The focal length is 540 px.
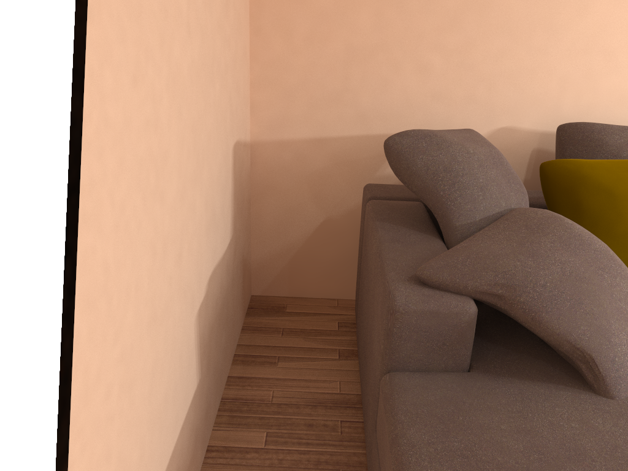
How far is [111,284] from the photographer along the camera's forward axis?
1.02 m

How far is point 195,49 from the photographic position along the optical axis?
62.1 inches

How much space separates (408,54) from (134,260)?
196cm

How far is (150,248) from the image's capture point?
1241 millimetres

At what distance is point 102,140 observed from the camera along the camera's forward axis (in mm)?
948

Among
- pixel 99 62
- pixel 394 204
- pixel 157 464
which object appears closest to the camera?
pixel 99 62

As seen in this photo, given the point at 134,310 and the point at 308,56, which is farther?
the point at 308,56

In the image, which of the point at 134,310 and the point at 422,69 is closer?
the point at 134,310

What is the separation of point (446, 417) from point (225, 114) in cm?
136

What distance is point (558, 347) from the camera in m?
1.46

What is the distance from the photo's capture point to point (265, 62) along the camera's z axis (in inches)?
105

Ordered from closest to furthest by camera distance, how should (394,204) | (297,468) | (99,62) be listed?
1. (99,62)
2. (297,468)
3. (394,204)

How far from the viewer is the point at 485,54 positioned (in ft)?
8.64

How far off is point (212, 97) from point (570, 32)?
1802mm

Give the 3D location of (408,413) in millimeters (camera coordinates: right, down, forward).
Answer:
(243, 459, 1402)

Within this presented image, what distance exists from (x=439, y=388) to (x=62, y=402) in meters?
0.98

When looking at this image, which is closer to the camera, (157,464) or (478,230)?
(157,464)

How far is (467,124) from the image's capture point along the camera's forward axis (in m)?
2.76

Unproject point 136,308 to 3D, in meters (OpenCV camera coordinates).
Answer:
(-0.38, 0.16, 1.16)

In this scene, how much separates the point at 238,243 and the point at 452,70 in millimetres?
1343

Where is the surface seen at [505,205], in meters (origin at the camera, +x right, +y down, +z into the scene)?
(0.71, -0.11, 2.03)

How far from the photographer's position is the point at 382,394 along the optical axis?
1.53m

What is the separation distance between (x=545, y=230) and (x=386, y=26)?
1.36 metres
